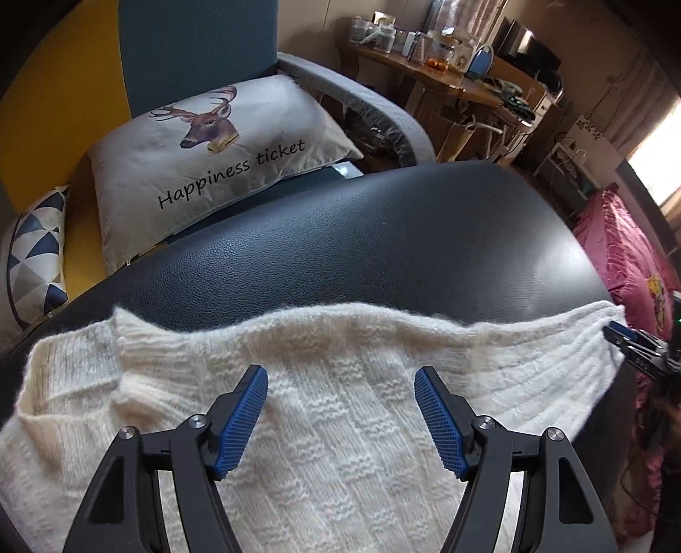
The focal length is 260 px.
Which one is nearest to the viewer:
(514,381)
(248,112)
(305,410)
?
(305,410)

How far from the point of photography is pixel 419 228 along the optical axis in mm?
228

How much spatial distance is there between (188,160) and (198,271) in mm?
306

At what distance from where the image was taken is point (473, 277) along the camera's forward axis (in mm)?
215

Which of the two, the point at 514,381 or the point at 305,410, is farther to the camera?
the point at 514,381

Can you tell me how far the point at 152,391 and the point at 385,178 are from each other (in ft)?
0.905

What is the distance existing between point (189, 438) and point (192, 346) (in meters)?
0.074

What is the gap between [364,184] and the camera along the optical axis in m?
0.242

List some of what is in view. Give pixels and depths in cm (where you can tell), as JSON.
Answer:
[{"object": "triangle-patterned cushion", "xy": [34, 255]}, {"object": "cream knit sweater", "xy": [341, 447], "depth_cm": 12.5}, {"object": "deer-print pillow", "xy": [213, 162], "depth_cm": 35.8}]

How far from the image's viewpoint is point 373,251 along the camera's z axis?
0.668 ft

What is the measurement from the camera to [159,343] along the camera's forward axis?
0.401 feet

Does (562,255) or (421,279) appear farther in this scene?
(562,255)

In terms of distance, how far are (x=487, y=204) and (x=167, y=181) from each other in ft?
1.555

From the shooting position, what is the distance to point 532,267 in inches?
9.68

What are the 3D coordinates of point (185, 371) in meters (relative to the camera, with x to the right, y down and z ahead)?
(-0.085, 0.041, 0.122)

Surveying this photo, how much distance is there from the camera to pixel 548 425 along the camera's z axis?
0.150 meters

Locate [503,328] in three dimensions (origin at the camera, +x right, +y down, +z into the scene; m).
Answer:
(0.132, 0.025, 0.182)

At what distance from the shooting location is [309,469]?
11.6 cm
